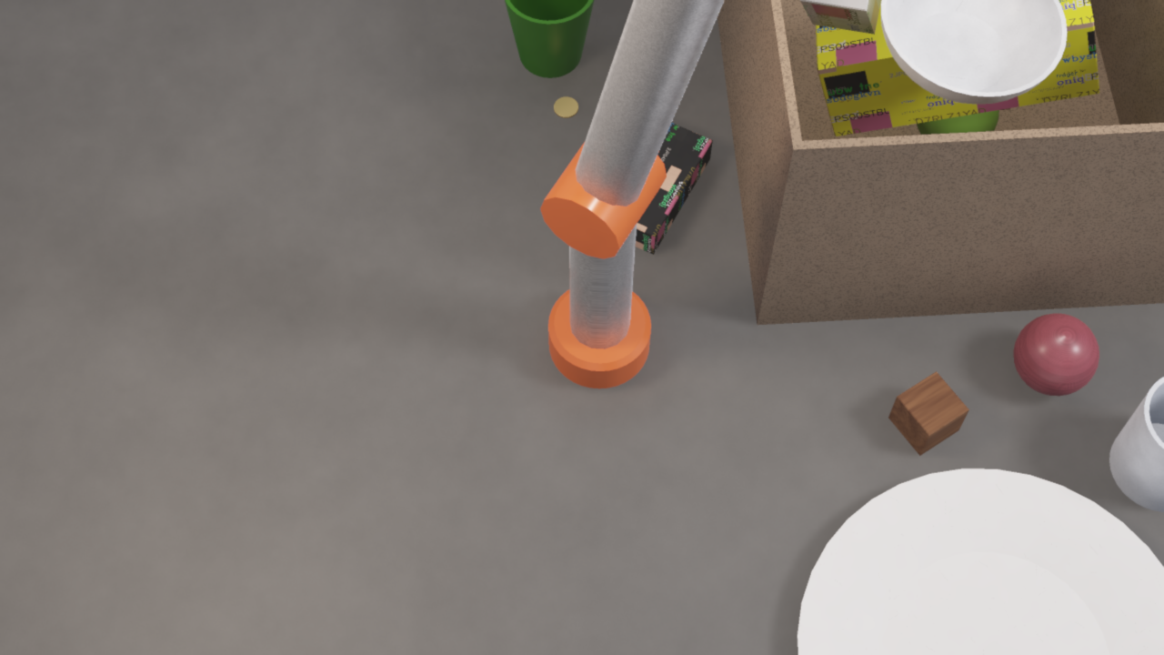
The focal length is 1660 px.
(1) Taking depth into account, what's the distance between the coin located at [566, 107] and the ball located at [1056, 354] (cm)?
Solution: About 40.8 centimetres.
(2) Does the coin located at [566, 107] sit beyond the 100 centimetres mark from the camera? Yes or no?
Solution: Yes.
(3) How far away from the viewer does the ball located at [1056, 354] sit (cm)?
Solution: About 111.1 centimetres.
(4) What's the z-distance of the cube located at [928, 413] from the camera (cm)?
Solution: About 111.0 centimetres.
(5) Depth estimate for the bowl located at [975, 45], please. I need it in cm.
Solution: About 111.3 centimetres.
(6) How much is the distance from point [878, 589] to the bowl located at [975, 45] (cm)?
Solution: About 36.8 centimetres.
